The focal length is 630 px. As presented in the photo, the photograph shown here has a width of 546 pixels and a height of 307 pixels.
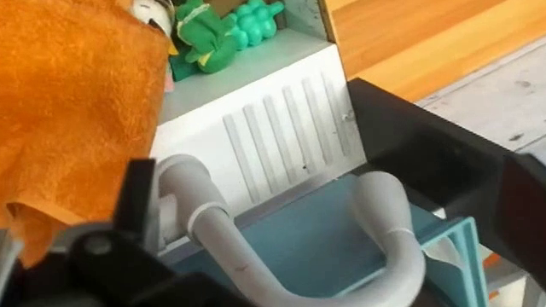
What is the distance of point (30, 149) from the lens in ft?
1.345

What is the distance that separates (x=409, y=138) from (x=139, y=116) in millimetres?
199

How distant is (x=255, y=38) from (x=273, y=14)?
0.028 m

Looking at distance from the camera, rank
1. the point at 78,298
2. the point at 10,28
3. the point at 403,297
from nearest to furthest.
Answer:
1. the point at 78,298
2. the point at 403,297
3. the point at 10,28

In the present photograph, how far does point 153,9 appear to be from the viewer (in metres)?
0.485

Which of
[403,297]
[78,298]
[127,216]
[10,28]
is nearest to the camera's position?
[78,298]

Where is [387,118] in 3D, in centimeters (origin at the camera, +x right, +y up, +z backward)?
(8.8, 2.7, -48.8)

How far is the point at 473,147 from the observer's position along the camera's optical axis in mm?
410

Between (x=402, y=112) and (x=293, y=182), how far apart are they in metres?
0.112

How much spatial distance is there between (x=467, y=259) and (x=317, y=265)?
0.099 meters

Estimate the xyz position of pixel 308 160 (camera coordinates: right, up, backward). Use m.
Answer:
(0.029, -0.006, -0.527)

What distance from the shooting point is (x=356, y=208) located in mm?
398

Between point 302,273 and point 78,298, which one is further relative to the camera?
point 302,273

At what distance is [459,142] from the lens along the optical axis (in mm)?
422

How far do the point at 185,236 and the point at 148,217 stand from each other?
0.339 meters

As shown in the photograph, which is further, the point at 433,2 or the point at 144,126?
the point at 433,2

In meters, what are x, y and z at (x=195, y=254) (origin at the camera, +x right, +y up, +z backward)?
(-0.055, -0.072, -0.449)

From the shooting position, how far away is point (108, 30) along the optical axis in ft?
1.316

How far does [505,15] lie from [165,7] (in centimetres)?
29.9

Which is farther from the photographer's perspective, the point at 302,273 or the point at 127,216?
the point at 302,273

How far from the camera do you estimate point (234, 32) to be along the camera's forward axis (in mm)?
533

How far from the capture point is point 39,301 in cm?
10.3

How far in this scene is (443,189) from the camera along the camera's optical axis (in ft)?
1.490
